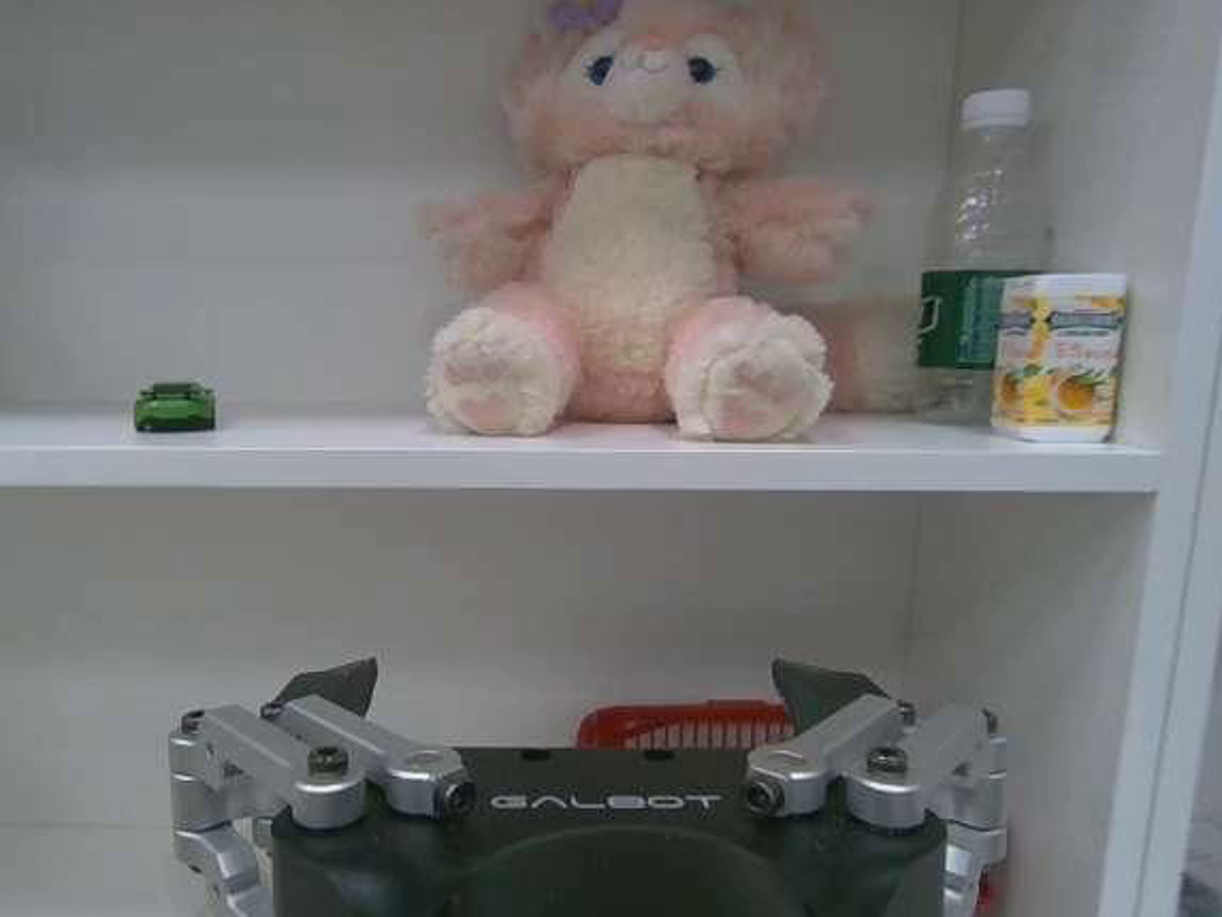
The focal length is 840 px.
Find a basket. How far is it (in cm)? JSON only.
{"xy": [719, 724], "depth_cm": 63.3}
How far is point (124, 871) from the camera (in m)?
0.616
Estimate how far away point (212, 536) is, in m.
0.626
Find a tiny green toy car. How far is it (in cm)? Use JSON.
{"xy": [169, 404], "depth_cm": 42.3}
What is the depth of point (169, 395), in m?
0.426
